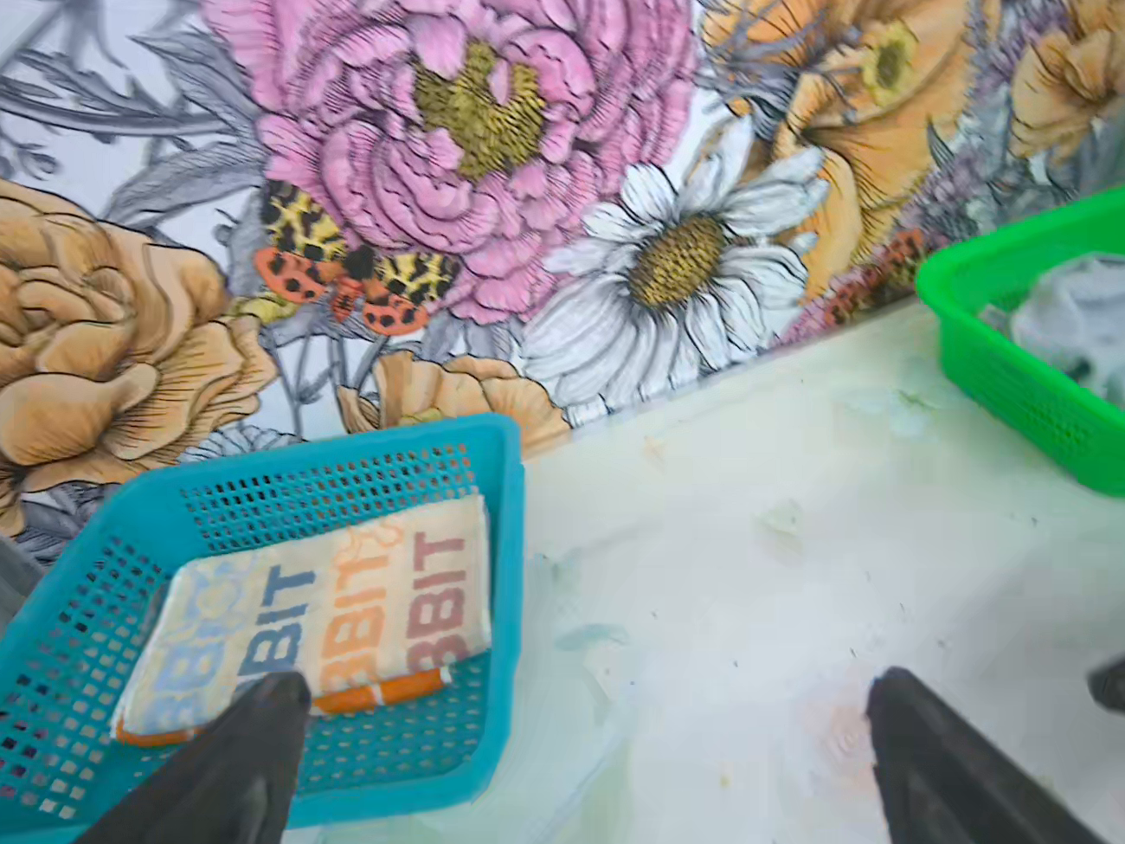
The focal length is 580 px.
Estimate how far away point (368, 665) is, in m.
0.406
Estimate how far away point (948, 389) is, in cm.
56.1
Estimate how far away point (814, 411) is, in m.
0.569
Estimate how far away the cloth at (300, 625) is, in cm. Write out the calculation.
Actual size: about 14.0 cm
Opposite edges: (282, 543), (320, 710)
Apparent size = sqrt((320 - 282)^2 + (710 - 543)^2) = 171 px
Distance = focal length * actual size / apparent size = 580 * 14.0 / 171 = 47.5 cm
